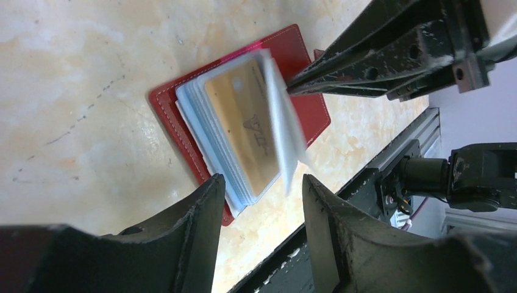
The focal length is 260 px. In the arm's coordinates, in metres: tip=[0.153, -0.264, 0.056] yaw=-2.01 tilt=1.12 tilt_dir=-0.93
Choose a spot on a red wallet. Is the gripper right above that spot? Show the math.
Red wallet: at (284, 44)
Where the gripper would land: (214, 176)
Error right in the image: about 0.065 m
Error up in the image: about 0.112 m
Image right, in the arm's axes = (cos(yaw), sin(yaw)) = (cos(-2.01), sin(-2.01)) = (-0.425, -0.905)
Image up, in the arm's axes = (-sin(yaw), cos(yaw)) = (0.905, -0.425)
Move = error right * image right + error up * image up = 0.065 * (-0.425, -0.905) + 0.112 * (0.905, -0.425) = (0.074, -0.106) m
Target = tip + move = (0.153, -0.264) + (0.074, -0.106) = (0.227, -0.370) m
Length of the move = sqrt(0.074^2 + (-0.106)^2) = 0.129 m
Lined up (within 0.02 m)? 0.129 >= 0.02, so no
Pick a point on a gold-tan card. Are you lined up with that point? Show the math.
Gold-tan card: at (236, 88)
Where the gripper would land: (214, 176)
Error right in the image: about 0.002 m
Error up in the image: about 0.059 m
Image right, in the arm's axes = (cos(yaw), sin(yaw)) = (cos(-2.01), sin(-2.01)) = (-0.425, -0.905)
Image up, in the arm's axes = (-sin(yaw), cos(yaw)) = (0.905, -0.425)
Move = error right * image right + error up * image up = 0.002 * (-0.425, -0.905) + 0.059 * (0.905, -0.425) = (0.053, -0.027) m
Target = tip + move = (0.153, -0.264) + (0.053, -0.027) = (0.206, -0.291) m
Length of the move = sqrt(0.053^2 + (-0.027)^2) = 0.059 m
Lined up (within 0.02 m)? 0.059 >= 0.02, so no
